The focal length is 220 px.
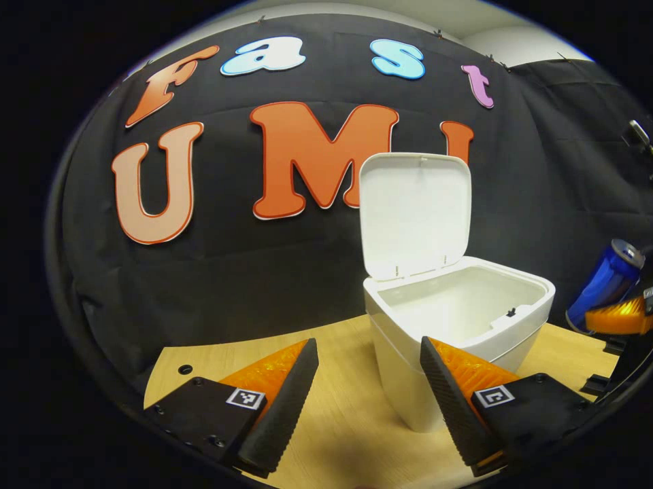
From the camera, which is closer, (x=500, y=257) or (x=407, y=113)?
(x=407, y=113)

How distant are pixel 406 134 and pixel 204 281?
0.67 m

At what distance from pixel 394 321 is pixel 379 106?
1.829 feet

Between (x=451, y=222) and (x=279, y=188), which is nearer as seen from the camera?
(x=451, y=222)

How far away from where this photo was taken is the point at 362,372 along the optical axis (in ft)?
1.37

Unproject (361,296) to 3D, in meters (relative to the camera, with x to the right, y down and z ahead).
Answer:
(0.101, 0.176, 0.624)

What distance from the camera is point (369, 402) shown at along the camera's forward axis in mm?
325

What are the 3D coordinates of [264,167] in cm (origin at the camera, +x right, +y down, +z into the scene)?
(-14.3, -19.0, 44.1)

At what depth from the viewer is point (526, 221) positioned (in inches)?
23.84

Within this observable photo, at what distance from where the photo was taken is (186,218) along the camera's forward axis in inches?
16.51

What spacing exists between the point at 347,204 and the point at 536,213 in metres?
0.83

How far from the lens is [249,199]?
0.46 meters

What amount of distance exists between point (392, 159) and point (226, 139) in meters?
0.37

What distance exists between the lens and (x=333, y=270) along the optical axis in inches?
22.51

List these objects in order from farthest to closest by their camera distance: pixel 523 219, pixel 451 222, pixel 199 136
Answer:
pixel 523 219 → pixel 199 136 → pixel 451 222

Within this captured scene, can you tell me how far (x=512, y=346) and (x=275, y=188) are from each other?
52.1cm

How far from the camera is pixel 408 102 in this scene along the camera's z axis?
0.45m

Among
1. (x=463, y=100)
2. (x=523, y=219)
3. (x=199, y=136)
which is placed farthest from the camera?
(x=523, y=219)

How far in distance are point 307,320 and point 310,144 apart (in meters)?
0.53

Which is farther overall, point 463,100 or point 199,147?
point 463,100

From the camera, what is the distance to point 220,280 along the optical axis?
490 mm

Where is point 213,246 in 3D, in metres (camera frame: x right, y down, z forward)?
(-0.265, 0.003, 0.462)

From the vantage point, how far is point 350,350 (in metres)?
0.50
